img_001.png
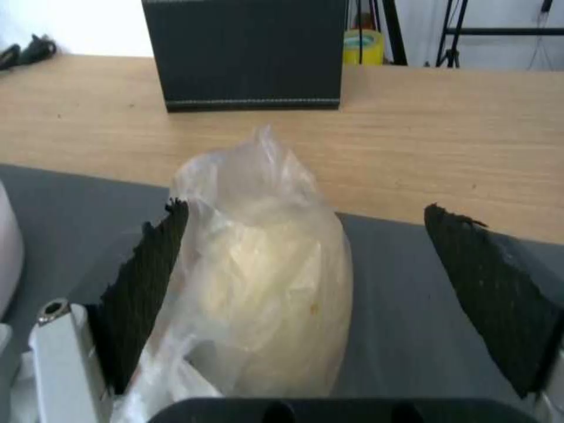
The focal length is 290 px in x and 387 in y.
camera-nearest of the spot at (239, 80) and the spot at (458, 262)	spot at (458, 262)
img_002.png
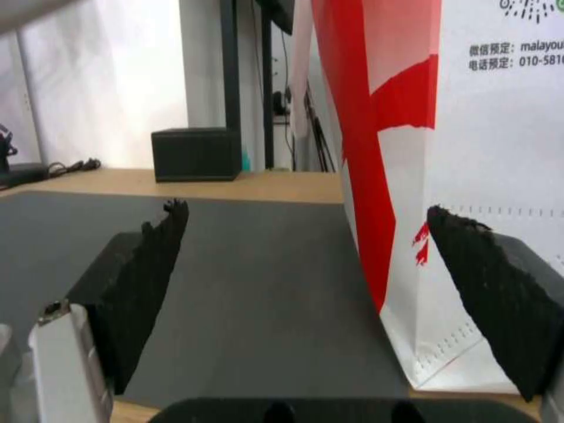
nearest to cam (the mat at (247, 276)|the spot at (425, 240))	spot at (425, 240)
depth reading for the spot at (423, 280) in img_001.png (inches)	7.2
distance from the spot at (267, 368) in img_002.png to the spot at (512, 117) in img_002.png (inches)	8.6
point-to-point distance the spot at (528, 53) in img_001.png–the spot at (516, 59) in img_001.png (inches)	2.8
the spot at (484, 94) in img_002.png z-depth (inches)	6.7
